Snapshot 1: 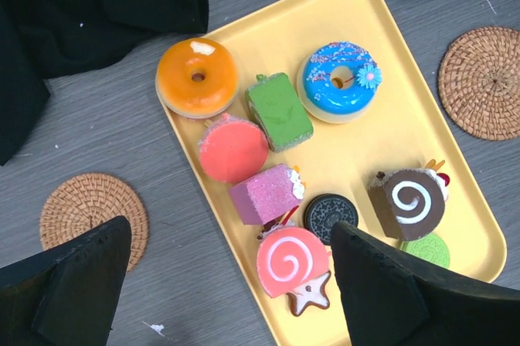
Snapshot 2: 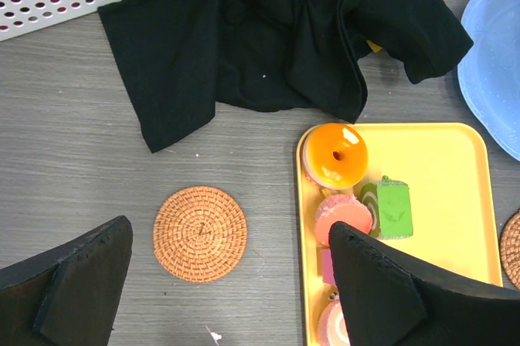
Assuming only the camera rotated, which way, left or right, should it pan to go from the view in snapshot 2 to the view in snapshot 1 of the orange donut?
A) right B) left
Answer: A
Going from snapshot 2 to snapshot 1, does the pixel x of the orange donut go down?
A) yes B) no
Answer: A
